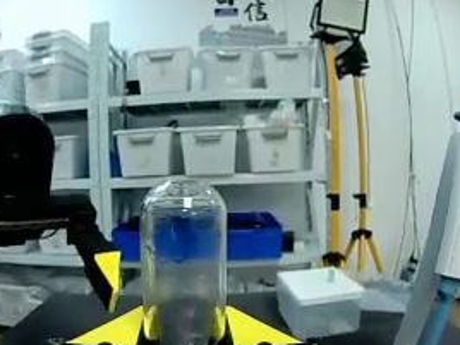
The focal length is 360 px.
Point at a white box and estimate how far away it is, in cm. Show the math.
Position in the image: (208, 146)
Edge pixels: (182, 152), (235, 149)
Apparent span = √((235 - 182)² + (152 - 149)²) = 53 px
Real span ≈ 25.3 cm
Depth = focal length × real span / apparent span = 360 × 25.3 / 53 = 171.8 cm
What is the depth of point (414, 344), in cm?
24.8
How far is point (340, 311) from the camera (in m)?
0.454
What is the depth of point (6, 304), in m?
1.886
